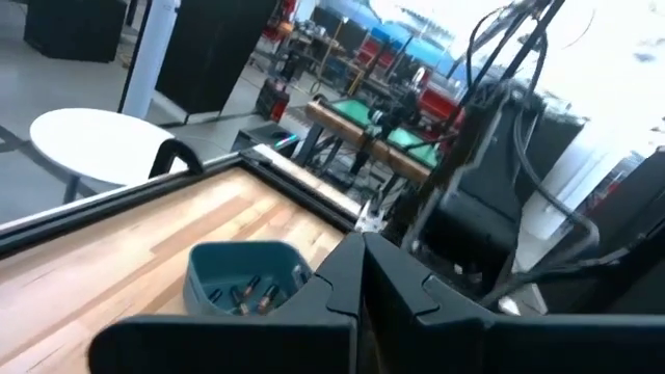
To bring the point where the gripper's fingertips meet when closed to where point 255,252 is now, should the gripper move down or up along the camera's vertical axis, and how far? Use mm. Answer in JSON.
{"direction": "down", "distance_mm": 65}

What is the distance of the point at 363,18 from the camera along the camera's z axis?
4.85m

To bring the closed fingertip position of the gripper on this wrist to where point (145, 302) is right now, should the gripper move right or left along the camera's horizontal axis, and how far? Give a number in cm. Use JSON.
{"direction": "left", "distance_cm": 21.3}

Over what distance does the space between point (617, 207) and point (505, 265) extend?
355.2cm

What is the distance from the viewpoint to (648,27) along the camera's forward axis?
13.228 feet

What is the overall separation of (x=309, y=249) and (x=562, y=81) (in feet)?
17.11

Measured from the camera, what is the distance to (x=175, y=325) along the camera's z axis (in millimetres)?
34

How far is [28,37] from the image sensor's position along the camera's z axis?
8.908 ft

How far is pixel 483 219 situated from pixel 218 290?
31.8 centimetres

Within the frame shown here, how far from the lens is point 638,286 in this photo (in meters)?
0.57

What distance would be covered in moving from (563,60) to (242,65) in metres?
4.13

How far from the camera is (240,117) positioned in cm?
372.8

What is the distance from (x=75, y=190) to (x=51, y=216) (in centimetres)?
65.1

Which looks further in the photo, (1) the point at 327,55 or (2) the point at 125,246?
(1) the point at 327,55

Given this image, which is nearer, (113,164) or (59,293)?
(59,293)

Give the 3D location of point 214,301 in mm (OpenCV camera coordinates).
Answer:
(-143, 133, 400)

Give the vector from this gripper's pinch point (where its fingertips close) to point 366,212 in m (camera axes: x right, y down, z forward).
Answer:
(0.065, 0.034, 0.694)

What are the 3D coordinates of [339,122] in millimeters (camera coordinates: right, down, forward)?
(24, -350, 1739)

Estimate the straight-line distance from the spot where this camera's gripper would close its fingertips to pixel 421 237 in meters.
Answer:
0.17

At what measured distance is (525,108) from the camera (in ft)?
1.17

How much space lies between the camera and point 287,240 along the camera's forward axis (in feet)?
1.92

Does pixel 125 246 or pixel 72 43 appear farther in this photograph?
pixel 72 43

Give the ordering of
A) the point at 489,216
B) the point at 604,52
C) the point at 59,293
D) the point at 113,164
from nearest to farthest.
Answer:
the point at 489,216, the point at 59,293, the point at 113,164, the point at 604,52

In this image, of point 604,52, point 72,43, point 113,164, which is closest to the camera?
point 113,164

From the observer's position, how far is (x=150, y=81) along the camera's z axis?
219.8 centimetres

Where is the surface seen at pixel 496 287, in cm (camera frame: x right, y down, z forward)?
(12.3, 7.4, 25.5)

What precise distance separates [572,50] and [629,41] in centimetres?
59.1
